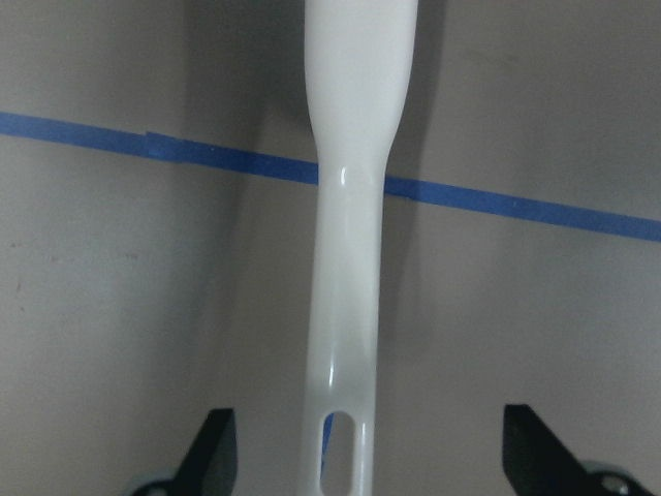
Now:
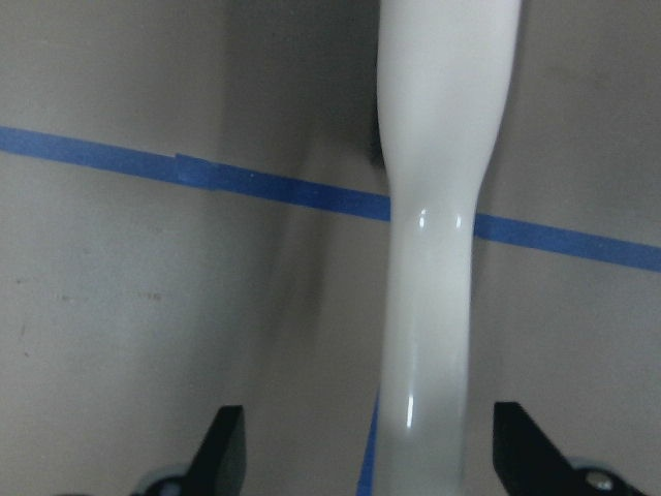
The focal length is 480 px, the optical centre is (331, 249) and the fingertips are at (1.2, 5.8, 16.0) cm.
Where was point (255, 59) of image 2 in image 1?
[211, 48]
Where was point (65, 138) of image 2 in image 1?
[49, 120]
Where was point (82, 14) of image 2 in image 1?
[59, 11]
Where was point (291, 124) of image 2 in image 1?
[245, 104]
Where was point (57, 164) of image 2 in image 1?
[43, 143]
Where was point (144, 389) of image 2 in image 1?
[126, 336]
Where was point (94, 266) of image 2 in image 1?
[79, 230]
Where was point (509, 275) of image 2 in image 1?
[437, 232]
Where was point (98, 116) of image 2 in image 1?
[78, 100]
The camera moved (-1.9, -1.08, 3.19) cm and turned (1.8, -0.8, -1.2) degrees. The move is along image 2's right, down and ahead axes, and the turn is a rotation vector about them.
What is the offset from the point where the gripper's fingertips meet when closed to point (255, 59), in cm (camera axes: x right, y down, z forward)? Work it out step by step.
Same point in image 1: (211, 48)
Lens distortion: small
Without the rotation = (211, 48) rotated by (-1.8, 0.8, 1.2) degrees = (224, 64)
Disparity in x = 224 - 255 = -31 px
Pixels from centre = 224 - 331 = -107 px
Depth = (focal length * move right - pixels from centre * move ahead) / disparity = (480 * (-1.9) - (-107) * 3.19) / (-31) = (-912 - (-341.33)) / (-31) = -570.67 / (-31) = 18.4 cm
Right of the camera = (x - centre x) * depth / focal length = (255 - 331) * 18.4 / 480 = -2.9 cm
Down from the camera = (y - centre y) * depth / focal length = (59 - 249) * 18.4 / 480 = -7.3 cm
From the fingertips = (right, down, depth) - fingertips = (-2.9, -7.3, 18.4) - (1.2, 5.8, 16.0) = (-4.1, -13.1, 2.4) cm
Would closing now pinch that exact spot? no
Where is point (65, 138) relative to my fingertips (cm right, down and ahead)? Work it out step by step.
Same point in image 1: (49, 120)
Lens distortion: small
Without the rotation = (49, 120) rotated by (-1.8, 0.8, 1.2) degrees = (63, 131)
Disparity in y = 131 - 138 = -7 px, too small to triangulate
Estimated depth ≈ 18.4 cm
Right of the camera = (x - centre x) * depth / focal length = (65 - 331) * 18.4 / 480 = -10.2 cm
Down from the camera = (y - centre y) * depth / focal length = (138 - 249) * 18.4 / 480 = -4.3 cm
From the fingertips = (right, down, depth) - fingertips = (-10.2, -4.3, 18.4) - (1.2, 5.8, 16.0) = (-11.4, -10.1, 2.4) cm
Would closing now pinch that exact spot? no
